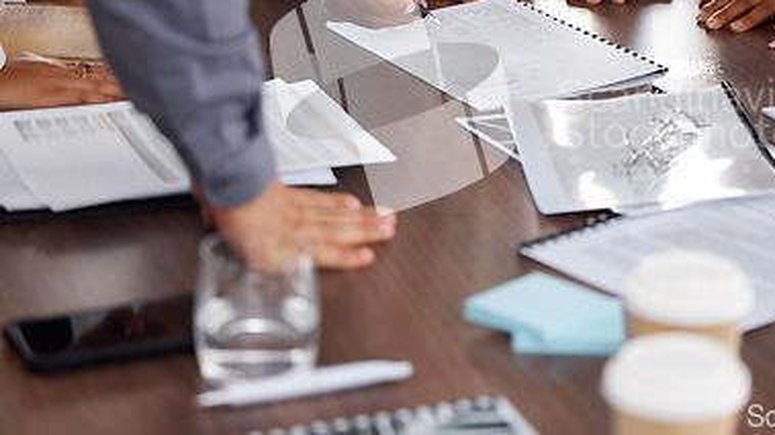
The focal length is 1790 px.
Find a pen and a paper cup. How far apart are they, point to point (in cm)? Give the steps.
Pen: at (307, 382), depth ≈ 118.0 cm
Paper cup: at (688, 295), depth ≈ 110.4 cm
Difference across the image ≈ 25.2 cm
Depth difference = 118.0 − 110.4 = 7.6 cm
Total distance = √(difference across the image² + depth difference²) = √(25.2² + 7.6²) = 26.3 cm
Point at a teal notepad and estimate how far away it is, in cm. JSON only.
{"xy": [551, 315], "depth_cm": 125.2}
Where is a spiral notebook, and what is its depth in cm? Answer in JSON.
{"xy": [504, 52], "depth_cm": 187.7}
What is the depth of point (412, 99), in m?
1.732
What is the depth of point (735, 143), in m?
1.576
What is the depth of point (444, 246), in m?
1.409
